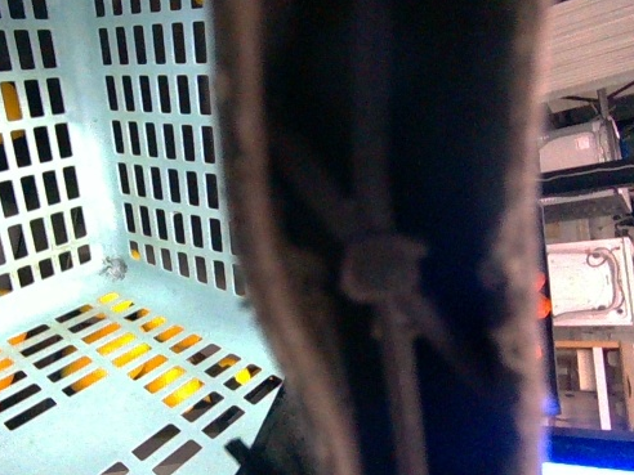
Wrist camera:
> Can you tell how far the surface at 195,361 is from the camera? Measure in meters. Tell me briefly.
I'd estimate 0.281 metres.
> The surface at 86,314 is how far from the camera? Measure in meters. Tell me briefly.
Estimated at 0.324 metres.
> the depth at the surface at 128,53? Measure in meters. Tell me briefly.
The surface at 128,53 sits about 0.271 metres away.
